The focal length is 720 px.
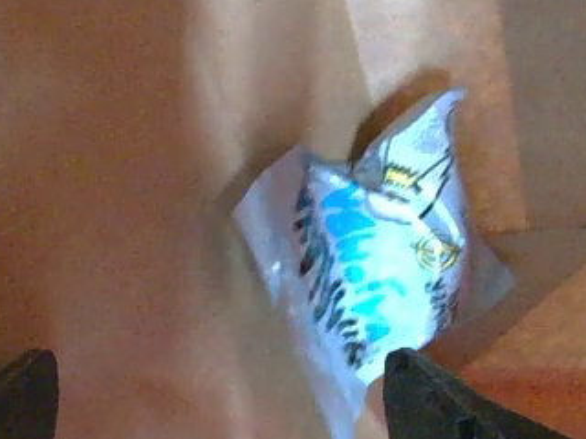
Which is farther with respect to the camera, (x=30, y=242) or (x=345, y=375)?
(x=345, y=375)

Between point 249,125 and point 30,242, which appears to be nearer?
point 30,242

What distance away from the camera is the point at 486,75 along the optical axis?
219 millimetres

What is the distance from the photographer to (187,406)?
0.191 meters

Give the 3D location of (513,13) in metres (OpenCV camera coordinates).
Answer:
(0.059, -0.055, 0.206)

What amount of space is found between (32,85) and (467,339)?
0.630 feet

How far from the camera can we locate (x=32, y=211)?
0.151 m

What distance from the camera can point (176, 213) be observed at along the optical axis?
0.582ft

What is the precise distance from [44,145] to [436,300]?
0.125 meters

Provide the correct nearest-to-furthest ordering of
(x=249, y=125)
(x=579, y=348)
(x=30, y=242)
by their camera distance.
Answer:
(x=30, y=242) → (x=249, y=125) → (x=579, y=348)

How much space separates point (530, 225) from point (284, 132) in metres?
0.095

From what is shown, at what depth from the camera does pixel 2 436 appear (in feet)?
0.350

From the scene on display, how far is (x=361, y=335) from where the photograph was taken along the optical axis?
0.223 metres

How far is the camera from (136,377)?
0.582 ft

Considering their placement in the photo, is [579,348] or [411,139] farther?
[579,348]

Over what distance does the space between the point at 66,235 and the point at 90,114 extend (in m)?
0.027

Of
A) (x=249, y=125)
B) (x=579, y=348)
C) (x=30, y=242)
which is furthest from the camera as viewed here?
(x=579, y=348)

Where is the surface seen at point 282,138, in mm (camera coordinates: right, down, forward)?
(-3, -22, 198)

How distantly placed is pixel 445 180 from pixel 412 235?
0.018 m

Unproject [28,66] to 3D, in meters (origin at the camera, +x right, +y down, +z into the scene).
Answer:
(-0.054, -0.031, 0.146)

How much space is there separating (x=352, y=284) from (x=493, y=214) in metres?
0.058

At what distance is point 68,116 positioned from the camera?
0.504 ft

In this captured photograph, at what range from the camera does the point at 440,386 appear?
0.119 metres
